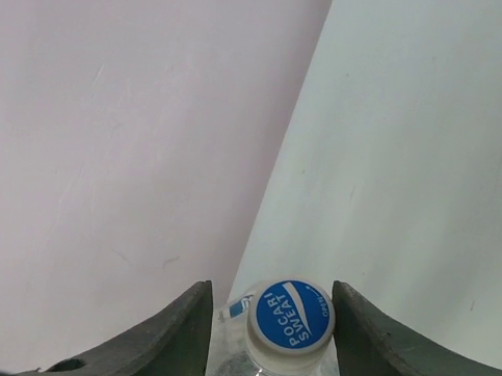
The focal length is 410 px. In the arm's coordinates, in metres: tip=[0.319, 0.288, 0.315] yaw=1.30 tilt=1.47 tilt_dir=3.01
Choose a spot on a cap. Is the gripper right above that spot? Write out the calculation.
Cap: pixel (291, 317)
Spot straight below the gripper: (271, 290)
Error right in the image: about 0.010 m
Error up in the image: about -0.014 m
Image right, in the arm's axes = (cos(yaw), sin(yaw)) = (cos(1.30), sin(1.30)) = (0.267, 0.964)
Image up, in the arm's axes = (-sin(yaw), cos(yaw)) = (-0.964, 0.267)
Move = error right * image right + error up * image up = 0.010 * (0.267, 0.964) + (-0.014) * (-0.964, 0.267) = (0.016, 0.006) m
Target = tip + move = (0.319, 0.288) + (0.016, 0.006) = (0.335, 0.294) m
Distance to move = sqrt(0.016^2 + 0.006^2) = 0.017 m
Lined up (within 0.02 m)? 0.017 < 0.02, so yes
